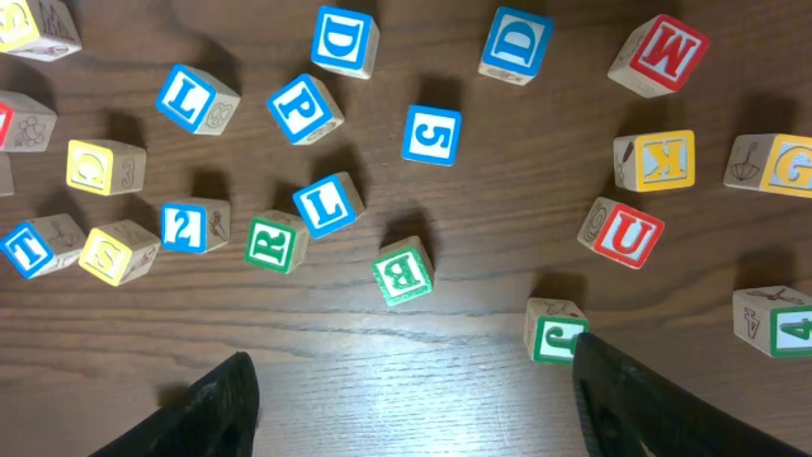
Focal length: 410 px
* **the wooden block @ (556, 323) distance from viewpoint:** 24.3 cm.
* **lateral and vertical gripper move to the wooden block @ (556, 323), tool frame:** Right by 9.1 cm / down by 8.2 cm.
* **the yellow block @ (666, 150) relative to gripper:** Right by 14.1 cm / up by 1.7 cm / forward by 14.6 cm.
